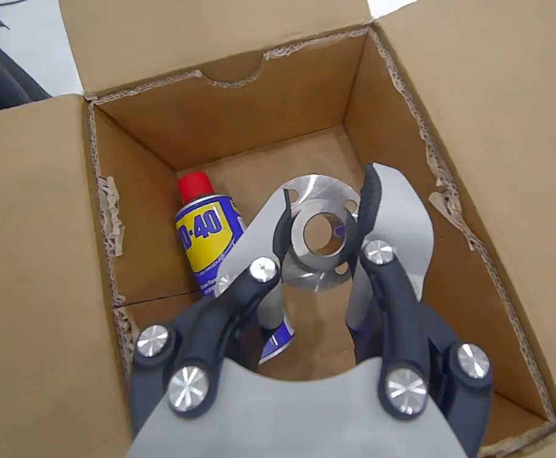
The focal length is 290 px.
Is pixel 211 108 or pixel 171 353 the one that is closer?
pixel 171 353

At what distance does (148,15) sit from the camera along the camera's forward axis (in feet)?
0.649

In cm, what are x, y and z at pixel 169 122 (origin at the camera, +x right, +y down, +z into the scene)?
(-9.9, -9.4, 25.8)

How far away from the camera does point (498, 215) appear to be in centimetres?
16.3

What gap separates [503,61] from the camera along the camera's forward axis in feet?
0.540

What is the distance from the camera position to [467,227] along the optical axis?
0.177m

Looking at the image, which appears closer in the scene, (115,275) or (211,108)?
(115,275)

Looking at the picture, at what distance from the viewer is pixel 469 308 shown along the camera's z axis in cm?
20.3

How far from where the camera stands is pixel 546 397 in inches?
6.10

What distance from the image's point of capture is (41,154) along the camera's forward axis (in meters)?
0.194

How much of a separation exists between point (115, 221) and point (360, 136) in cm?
24.1

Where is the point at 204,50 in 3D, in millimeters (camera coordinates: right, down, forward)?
(-57, -131, 203)

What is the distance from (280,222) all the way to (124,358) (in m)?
0.136

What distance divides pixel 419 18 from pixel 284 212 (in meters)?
0.198

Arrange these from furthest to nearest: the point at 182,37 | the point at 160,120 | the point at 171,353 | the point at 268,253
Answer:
the point at 160,120 → the point at 182,37 → the point at 268,253 → the point at 171,353

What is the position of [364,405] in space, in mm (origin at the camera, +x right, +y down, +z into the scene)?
(17, 36, 60)

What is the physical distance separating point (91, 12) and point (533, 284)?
0.349 m

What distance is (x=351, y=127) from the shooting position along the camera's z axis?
0.323m

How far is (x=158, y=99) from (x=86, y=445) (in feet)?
0.736

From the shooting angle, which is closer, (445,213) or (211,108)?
(445,213)

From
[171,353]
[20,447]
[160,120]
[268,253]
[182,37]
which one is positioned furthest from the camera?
[160,120]

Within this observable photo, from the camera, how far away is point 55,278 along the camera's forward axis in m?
0.181

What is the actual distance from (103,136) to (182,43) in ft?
0.295
